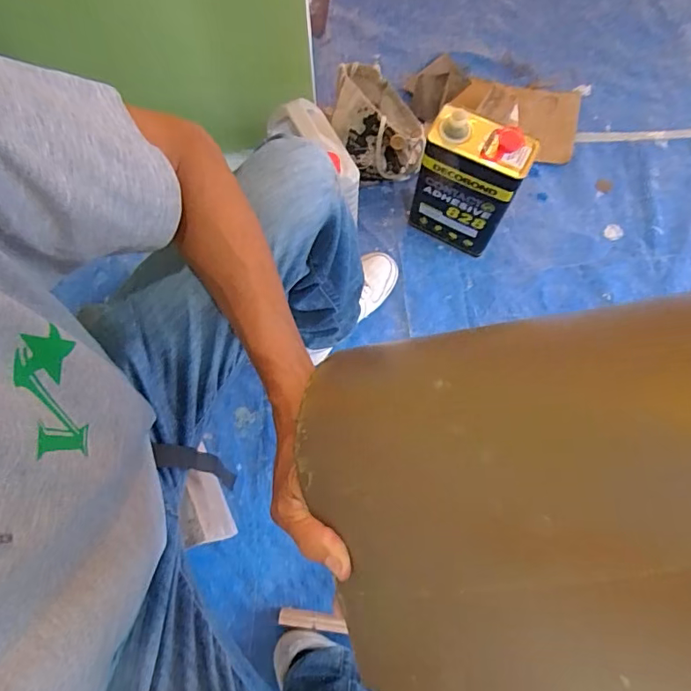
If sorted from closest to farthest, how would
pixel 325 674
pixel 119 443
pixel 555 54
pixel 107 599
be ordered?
pixel 107 599, pixel 119 443, pixel 325 674, pixel 555 54

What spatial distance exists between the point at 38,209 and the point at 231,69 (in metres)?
0.882

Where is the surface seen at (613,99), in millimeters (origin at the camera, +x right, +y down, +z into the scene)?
(613, -562, 1142)

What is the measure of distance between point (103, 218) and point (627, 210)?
3.526 feet

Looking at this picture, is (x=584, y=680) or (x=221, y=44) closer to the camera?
(x=584, y=680)

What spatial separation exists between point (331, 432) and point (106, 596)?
176mm

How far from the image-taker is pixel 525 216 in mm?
1027

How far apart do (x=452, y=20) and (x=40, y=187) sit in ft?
4.331

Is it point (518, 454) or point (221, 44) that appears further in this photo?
point (221, 44)

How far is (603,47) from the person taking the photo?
1.221m

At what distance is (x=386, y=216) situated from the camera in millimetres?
1020

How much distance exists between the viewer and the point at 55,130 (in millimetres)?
258

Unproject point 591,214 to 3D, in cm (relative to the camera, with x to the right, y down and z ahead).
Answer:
(51.2, -27.3, 103.7)

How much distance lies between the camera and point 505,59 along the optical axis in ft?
3.829

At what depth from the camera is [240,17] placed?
89.9 cm

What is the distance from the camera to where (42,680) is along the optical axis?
243 millimetres

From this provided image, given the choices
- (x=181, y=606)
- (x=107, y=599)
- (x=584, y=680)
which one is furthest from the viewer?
(x=181, y=606)

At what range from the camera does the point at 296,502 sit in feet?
1.075

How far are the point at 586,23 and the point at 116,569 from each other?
150.7 cm

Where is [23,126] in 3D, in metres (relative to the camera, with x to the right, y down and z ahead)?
(-0.160, -0.109, 0.243)

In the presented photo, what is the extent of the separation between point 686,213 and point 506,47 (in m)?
0.557

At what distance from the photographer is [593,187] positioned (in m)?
1.063

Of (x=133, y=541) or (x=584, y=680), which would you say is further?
(x=133, y=541)
